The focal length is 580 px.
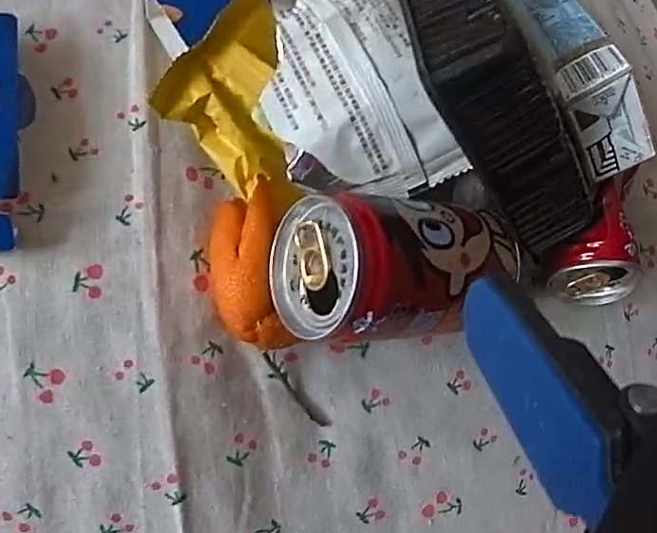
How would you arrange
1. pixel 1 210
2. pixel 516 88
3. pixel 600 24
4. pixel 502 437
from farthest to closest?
pixel 600 24
pixel 502 437
pixel 1 210
pixel 516 88

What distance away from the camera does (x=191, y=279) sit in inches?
8.73

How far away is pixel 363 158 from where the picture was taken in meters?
0.207

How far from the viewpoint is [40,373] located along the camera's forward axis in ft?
0.637

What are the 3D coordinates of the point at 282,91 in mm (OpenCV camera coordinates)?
(-16, -62, 201)

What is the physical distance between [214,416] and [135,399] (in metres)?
0.030

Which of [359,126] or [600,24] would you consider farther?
[600,24]

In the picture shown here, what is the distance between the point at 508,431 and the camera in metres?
0.253

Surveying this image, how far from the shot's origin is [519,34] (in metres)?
0.156

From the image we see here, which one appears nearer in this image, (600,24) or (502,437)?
(502,437)

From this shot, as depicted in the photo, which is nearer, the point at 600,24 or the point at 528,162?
the point at 528,162

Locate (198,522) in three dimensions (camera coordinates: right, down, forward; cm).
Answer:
(-4.3, 9.9, 20.1)

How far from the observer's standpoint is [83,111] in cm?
22.0

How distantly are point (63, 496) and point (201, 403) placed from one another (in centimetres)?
6.3

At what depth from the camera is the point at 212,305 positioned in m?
0.224

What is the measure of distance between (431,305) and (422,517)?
0.104 meters

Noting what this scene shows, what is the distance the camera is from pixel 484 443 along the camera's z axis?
24.8cm

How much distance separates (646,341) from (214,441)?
0.232m

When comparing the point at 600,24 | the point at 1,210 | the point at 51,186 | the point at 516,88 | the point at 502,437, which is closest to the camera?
the point at 516,88

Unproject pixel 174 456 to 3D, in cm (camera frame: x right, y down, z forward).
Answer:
(-5.3, 7.3, 20.3)

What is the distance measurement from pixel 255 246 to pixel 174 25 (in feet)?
0.326

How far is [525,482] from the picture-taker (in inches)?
9.86

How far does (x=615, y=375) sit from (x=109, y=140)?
27.4cm
